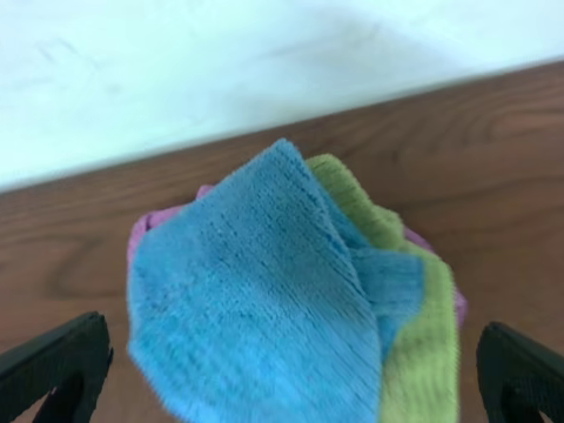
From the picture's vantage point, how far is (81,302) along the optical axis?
28.3 cm

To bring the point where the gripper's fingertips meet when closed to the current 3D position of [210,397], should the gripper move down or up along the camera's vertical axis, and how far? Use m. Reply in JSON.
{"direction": "down", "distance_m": 0.062}

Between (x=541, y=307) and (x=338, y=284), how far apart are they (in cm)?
16.2

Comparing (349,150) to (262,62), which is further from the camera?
(349,150)

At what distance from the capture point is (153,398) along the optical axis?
9.93 inches

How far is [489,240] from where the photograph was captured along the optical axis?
11.11 inches

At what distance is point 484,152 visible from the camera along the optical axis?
1.032ft

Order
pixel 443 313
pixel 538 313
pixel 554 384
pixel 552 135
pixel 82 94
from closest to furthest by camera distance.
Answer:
pixel 554 384, pixel 443 313, pixel 538 313, pixel 82 94, pixel 552 135

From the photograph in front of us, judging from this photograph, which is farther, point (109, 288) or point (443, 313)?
point (109, 288)

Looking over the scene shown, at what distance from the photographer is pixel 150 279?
0.760 ft

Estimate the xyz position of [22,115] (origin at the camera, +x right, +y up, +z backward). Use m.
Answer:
(-0.193, 0.071, -0.286)

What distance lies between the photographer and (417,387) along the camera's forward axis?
21.8cm

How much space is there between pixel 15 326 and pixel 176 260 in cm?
15.0

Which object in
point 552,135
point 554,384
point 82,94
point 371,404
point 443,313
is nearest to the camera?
point 554,384

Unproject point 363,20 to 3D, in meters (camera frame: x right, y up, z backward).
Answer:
(0.062, 0.145, -0.286)

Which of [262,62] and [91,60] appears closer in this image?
[91,60]

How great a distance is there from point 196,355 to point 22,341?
0.157 meters

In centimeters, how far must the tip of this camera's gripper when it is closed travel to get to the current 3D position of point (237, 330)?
11.7

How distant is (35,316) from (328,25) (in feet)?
0.999

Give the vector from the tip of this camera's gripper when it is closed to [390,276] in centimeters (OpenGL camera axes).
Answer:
(5.7, -0.1, -11.2)

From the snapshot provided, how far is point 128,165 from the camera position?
13.03 inches

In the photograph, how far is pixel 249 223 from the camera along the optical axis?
0.727 feet

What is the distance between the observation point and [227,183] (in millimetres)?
244

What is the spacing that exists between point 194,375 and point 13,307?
0.175 m

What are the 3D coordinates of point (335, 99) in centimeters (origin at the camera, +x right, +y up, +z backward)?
(4.9, 10.2, -34.4)

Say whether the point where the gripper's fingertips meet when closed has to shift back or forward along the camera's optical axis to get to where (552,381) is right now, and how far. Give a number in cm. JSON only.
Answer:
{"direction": "back", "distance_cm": 2.7}

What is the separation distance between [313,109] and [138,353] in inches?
9.51
